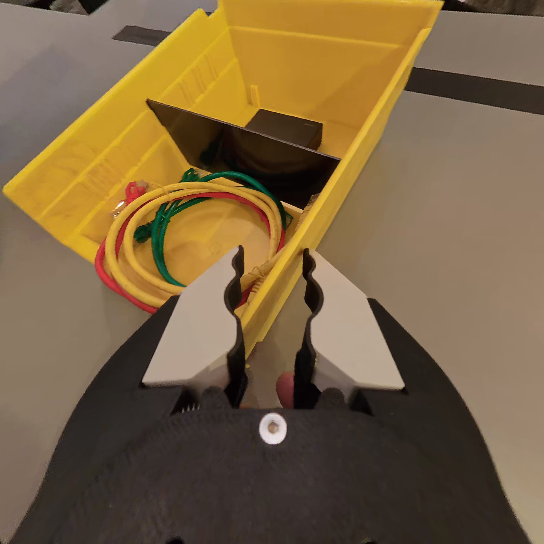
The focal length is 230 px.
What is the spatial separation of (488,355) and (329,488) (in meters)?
0.20

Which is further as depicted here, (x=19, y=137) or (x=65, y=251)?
(x=19, y=137)

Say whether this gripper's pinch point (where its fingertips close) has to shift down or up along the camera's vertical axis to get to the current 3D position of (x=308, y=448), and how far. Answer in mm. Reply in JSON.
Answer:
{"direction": "down", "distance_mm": 51}

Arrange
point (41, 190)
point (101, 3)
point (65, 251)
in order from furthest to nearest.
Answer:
point (101, 3) → point (65, 251) → point (41, 190)

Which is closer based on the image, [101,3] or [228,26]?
[228,26]

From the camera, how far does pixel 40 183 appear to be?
0.18 m

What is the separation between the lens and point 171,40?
21.4cm

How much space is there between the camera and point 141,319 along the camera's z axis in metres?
0.22

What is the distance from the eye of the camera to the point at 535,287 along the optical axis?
0.602 feet

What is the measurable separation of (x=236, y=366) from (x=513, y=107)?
1.292ft

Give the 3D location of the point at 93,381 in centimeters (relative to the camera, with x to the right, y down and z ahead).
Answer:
(-4.9, 3.0, 6.2)

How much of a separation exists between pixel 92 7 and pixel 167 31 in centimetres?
92.1

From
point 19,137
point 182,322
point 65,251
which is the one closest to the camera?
point 182,322

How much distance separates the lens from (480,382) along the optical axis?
16.6 centimetres

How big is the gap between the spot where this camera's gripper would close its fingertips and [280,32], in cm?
23.7

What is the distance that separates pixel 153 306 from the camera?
0.16m

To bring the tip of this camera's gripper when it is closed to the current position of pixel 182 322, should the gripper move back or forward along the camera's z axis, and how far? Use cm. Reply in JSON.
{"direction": "back", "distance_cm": 7.2}

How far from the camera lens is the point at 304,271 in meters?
0.13

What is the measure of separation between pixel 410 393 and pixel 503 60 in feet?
1.45

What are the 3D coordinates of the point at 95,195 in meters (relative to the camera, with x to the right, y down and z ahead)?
(-0.163, -0.070, 0.211)

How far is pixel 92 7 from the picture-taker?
2.992 feet

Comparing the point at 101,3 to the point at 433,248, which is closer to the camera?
the point at 433,248

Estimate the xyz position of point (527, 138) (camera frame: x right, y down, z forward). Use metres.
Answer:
(0.263, -0.138, 0.235)

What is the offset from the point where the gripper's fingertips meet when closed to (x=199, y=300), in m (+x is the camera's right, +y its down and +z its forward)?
(-0.029, 0.026, -0.062)

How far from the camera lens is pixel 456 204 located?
0.721 feet

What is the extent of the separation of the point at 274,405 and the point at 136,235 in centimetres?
20.2

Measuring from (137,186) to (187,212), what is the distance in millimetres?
53
